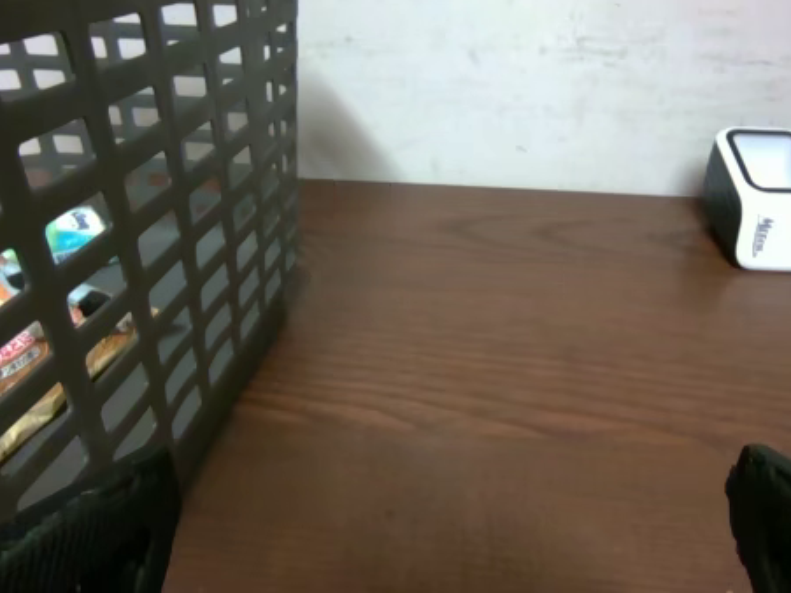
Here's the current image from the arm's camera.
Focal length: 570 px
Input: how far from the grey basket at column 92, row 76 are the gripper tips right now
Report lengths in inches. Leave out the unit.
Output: 6
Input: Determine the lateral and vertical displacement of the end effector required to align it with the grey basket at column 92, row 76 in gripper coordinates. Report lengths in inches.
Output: left 4, up 2
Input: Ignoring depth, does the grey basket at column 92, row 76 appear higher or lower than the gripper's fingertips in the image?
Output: higher
